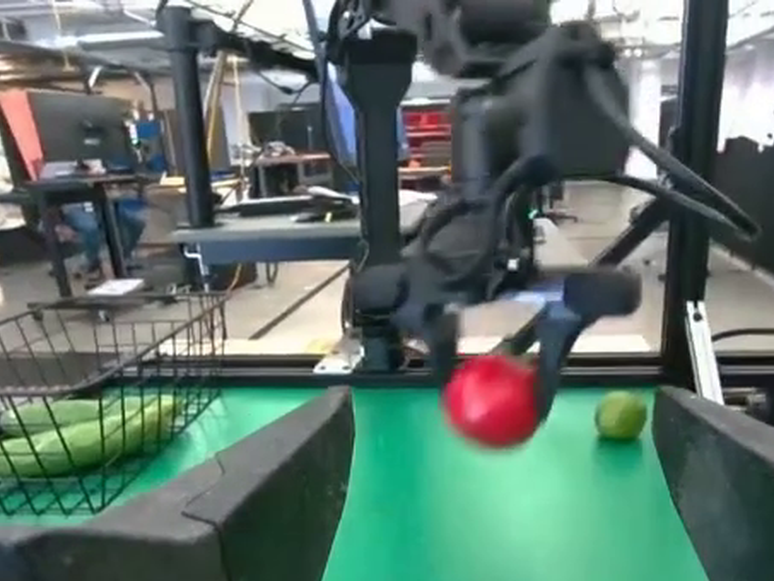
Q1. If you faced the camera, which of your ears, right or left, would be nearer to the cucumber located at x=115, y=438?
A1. right

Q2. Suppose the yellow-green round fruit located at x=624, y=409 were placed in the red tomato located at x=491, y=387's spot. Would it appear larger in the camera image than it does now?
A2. yes

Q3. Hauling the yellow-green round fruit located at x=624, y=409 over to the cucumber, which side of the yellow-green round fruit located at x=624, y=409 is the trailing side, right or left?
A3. right

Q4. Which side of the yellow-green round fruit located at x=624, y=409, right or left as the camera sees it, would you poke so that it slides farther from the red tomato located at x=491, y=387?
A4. left

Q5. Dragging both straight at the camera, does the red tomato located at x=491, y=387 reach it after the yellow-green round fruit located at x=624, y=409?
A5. no

